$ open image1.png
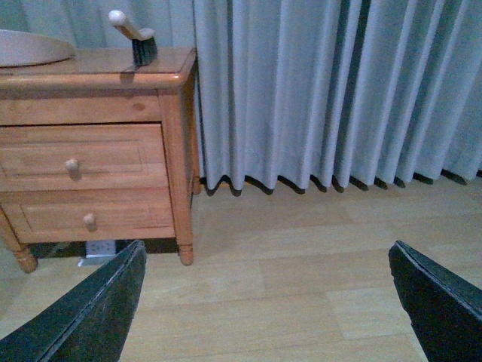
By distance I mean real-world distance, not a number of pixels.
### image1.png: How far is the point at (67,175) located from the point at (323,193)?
34 inches

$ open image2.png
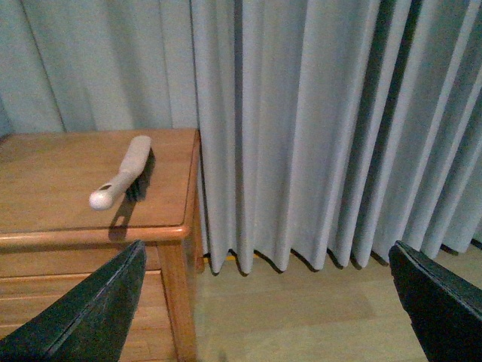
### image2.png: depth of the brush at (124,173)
17 inches

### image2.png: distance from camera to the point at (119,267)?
3 inches

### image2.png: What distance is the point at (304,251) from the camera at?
43 inches

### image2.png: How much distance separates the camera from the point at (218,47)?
27 inches

